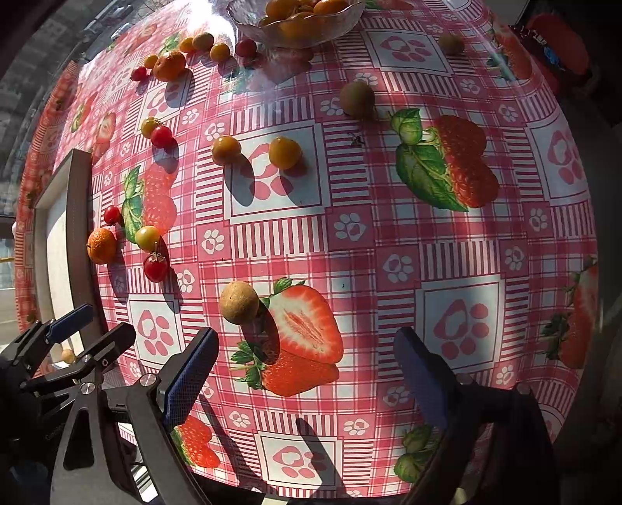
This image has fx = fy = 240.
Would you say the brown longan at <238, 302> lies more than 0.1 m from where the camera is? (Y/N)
Y.
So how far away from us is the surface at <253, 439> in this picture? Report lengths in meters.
About 0.166 m.
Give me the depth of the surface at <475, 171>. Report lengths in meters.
About 0.131 m.
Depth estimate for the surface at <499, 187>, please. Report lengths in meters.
About 0.127 m.
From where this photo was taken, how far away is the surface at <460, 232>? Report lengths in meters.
About 0.135 m.
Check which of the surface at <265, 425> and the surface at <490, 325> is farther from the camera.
The surface at <265, 425>.
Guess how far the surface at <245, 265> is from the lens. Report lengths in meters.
About 0.162 m.
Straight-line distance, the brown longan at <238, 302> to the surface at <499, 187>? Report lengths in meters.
About 0.201 m.
